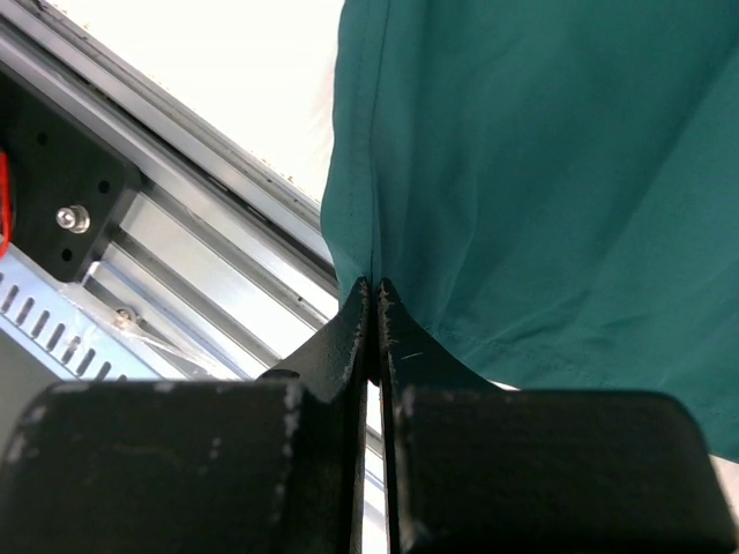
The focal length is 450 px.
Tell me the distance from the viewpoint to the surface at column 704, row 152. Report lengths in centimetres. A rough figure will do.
Approx. 18 centimetres.

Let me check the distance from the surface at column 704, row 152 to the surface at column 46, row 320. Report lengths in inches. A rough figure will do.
Approx. 13 inches.

